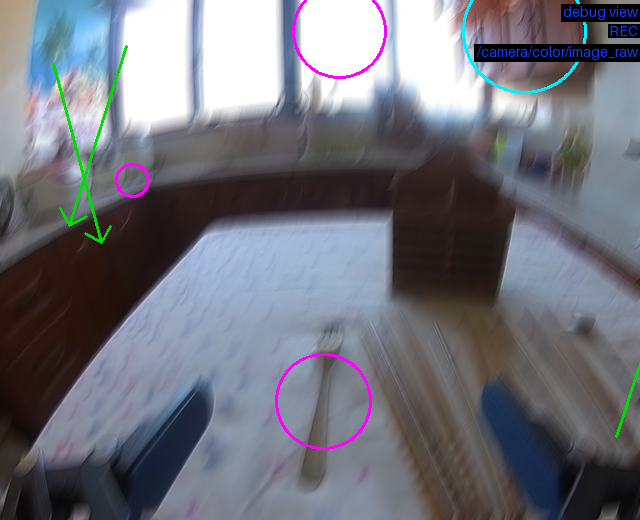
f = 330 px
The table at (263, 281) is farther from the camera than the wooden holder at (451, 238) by 3.8 in.
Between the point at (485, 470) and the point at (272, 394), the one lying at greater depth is the point at (272, 394).
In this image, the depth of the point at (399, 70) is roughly 73.3 in.
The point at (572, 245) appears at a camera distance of 22.4 in.
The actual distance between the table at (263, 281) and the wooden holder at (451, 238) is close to 10.1 in.
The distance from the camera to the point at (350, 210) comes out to 58.5 in.
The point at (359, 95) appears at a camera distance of 76.0 in.
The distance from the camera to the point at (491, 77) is 51.3 in.
